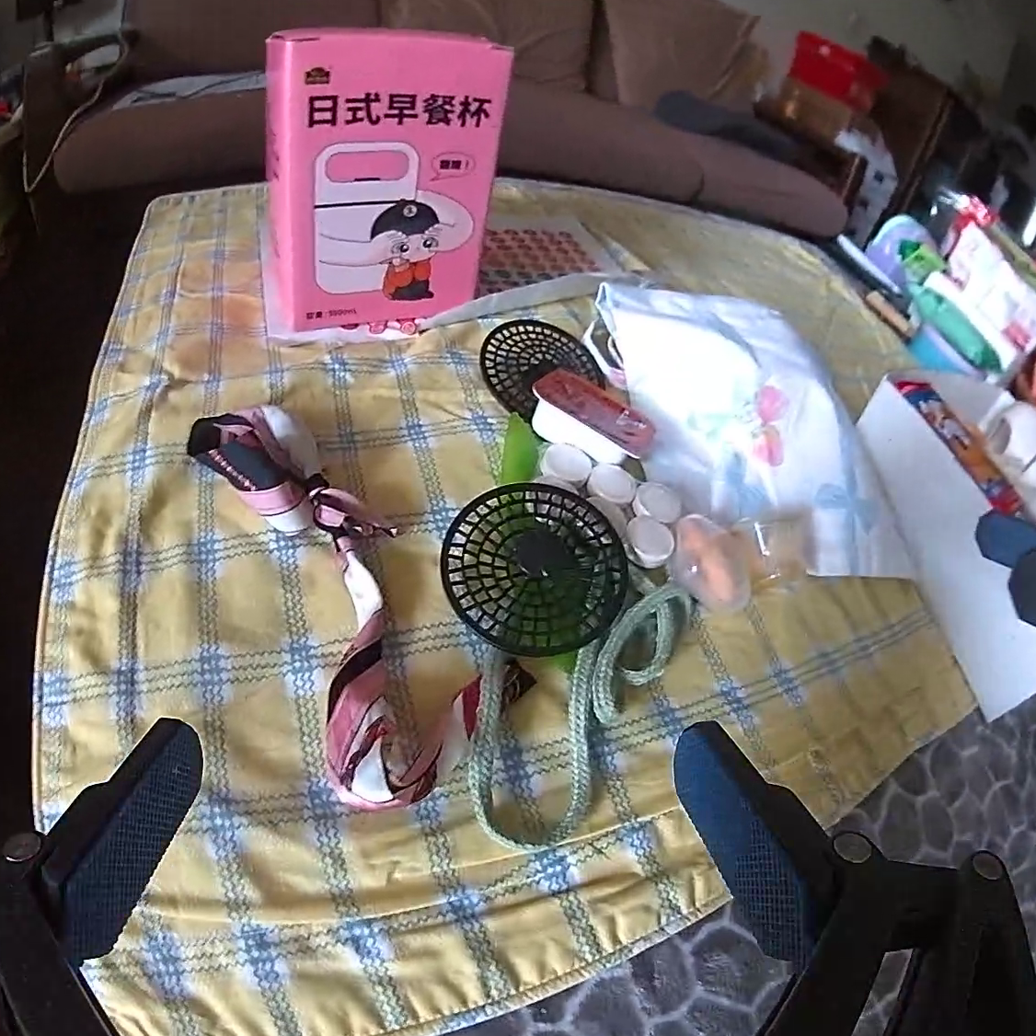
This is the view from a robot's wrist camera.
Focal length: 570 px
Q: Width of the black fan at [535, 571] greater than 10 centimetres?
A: no
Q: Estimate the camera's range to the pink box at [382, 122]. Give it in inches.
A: 7.4
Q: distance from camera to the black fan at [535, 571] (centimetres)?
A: 19.3
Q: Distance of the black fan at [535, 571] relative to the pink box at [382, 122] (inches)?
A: 7.8
